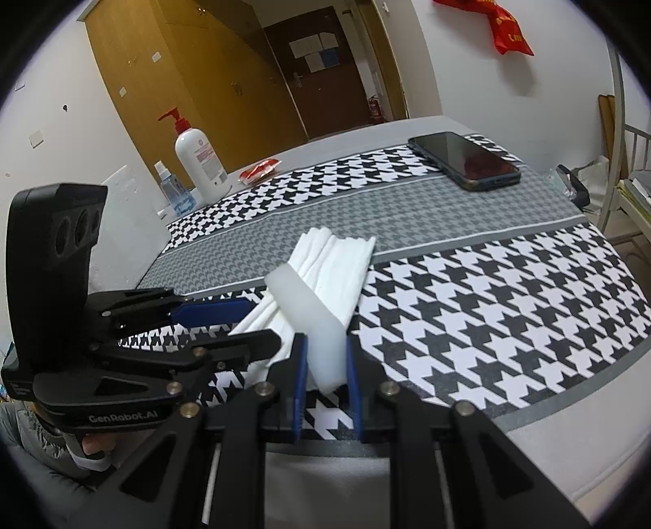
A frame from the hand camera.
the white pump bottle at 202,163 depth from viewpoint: 358 mm
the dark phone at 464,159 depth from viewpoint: 223 mm
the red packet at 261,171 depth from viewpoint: 377 mm
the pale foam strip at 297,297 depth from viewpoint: 152 mm
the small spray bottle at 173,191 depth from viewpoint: 421 mm
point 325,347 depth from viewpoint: 127 mm
